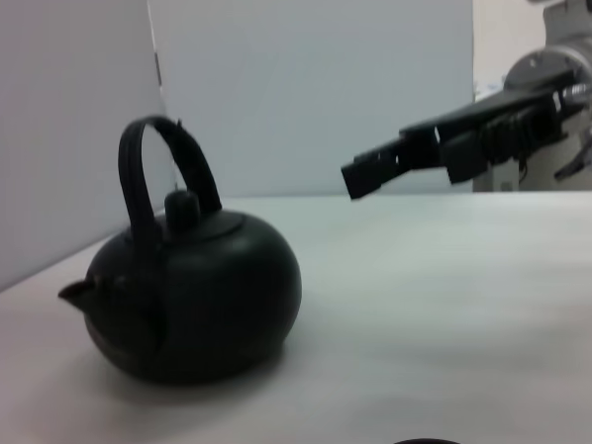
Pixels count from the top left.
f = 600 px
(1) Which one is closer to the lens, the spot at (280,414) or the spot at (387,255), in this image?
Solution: The spot at (280,414)
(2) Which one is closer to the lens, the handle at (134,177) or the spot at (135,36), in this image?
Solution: The handle at (134,177)
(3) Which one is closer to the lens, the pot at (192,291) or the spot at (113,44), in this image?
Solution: The pot at (192,291)
